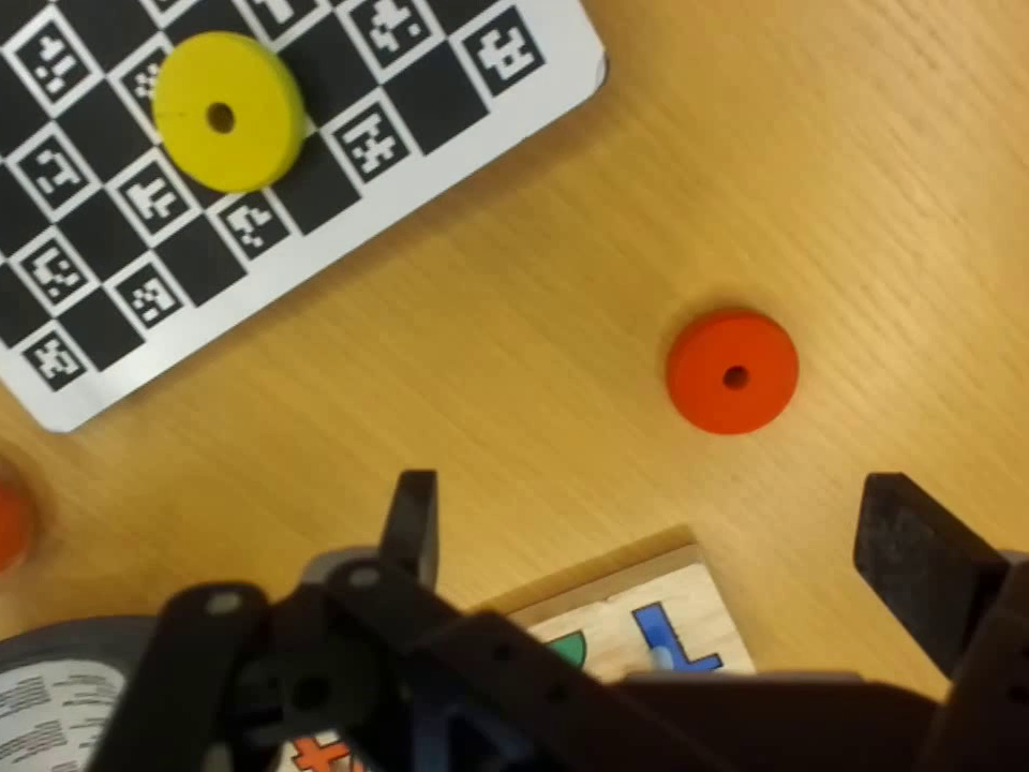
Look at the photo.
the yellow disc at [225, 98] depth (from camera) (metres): 0.191
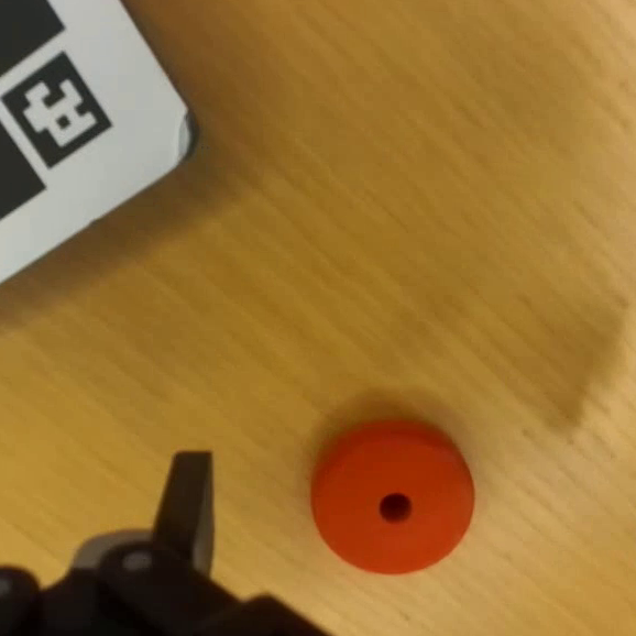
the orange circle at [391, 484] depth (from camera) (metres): 0.180
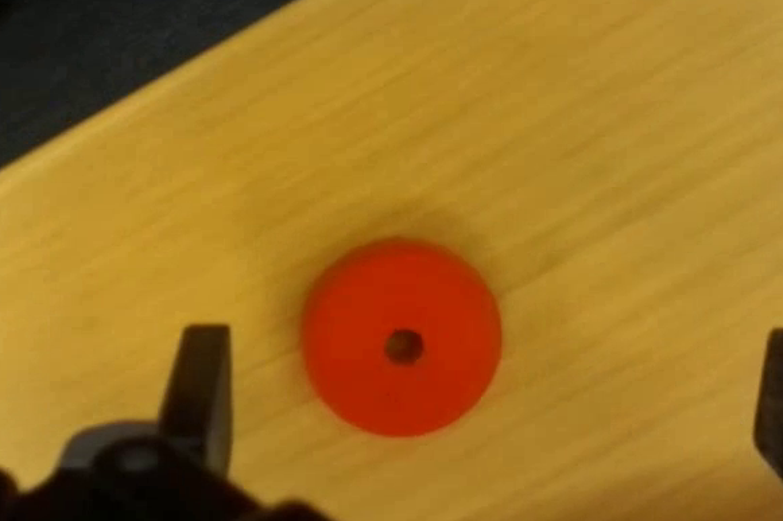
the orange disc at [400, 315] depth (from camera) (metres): 0.179
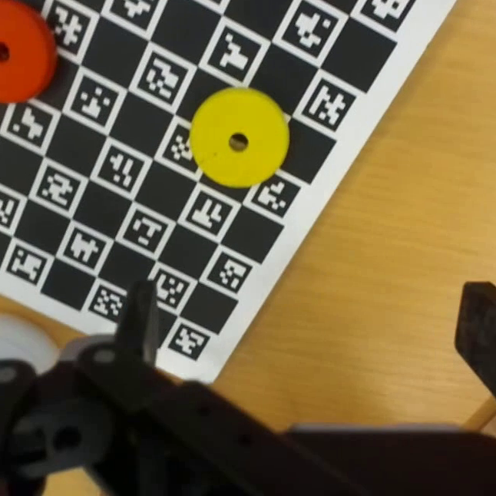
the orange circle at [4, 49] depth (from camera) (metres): 0.209
